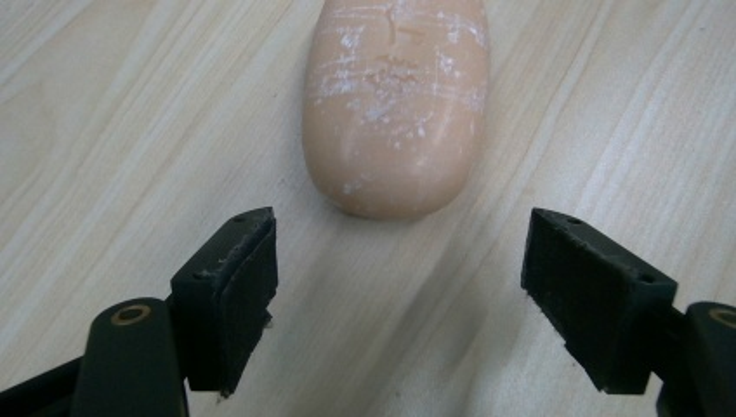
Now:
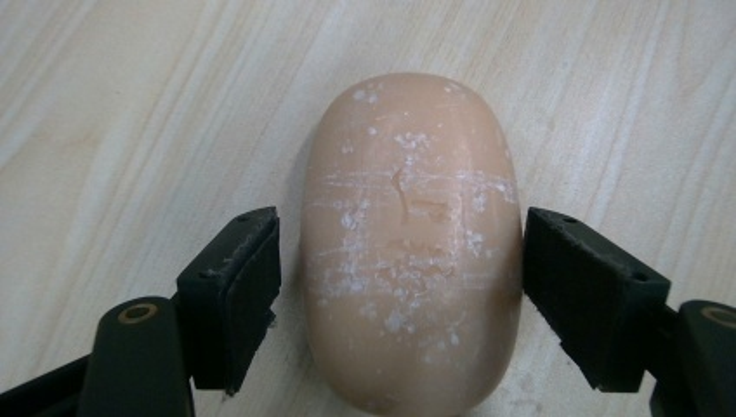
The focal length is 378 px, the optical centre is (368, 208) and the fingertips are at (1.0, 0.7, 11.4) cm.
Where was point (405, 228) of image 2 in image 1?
[391, 47]
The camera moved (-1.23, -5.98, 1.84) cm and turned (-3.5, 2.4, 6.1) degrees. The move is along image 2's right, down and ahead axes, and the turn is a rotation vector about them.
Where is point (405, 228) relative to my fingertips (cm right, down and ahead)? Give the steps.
Same point in image 1: (391, 47)
Lens distortion: small
Without the rotation = (391, 47) rotated by (3.5, -2.4, -6.1) degrees = (357, 18)
Shift in y = 18 - 228 = -210 px
Pixels from centre = 18 - 208 = -190 px
Depth = (focal length * move down - pixels from centre * move ahead) / shift = (378 * (-5.98) - (-190) * 1.84) / (-210) = (-2260.44 - (-349.6)) / (-210) = -1910.84 / (-210) = 9.1 cm
Right of the camera = (x - centre x) * depth / focal length = (405 - 368) * 9.1 / 378 = 0.9 cm
Down from the camera = (y - centre y) * depth / focal length = (228 - 208) * 9.1 / 378 = 0.5 cm
From the fingertips = (right, down, depth) - fingertips = (0.9, 0.5, 9.1) - (1.0, 0.7, 11.4) = (-0.1, -0.2, -2.3) cm
Would closing now pinch that exact spot? yes
